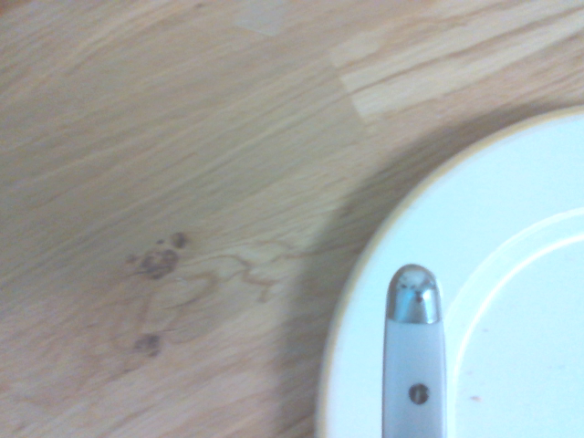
Point column 290, row 272 has a depth from the camera of 25.9 cm.
Point column 520, row 232 has a depth from the camera of 23.1 cm.
Point column 526, row 325 has a depth from the camera of 23.4 cm.
Point column 105, row 42 has a depth from the camera of 28.8 cm.
Point column 166, row 283 has a depth from the camera of 26.4 cm.
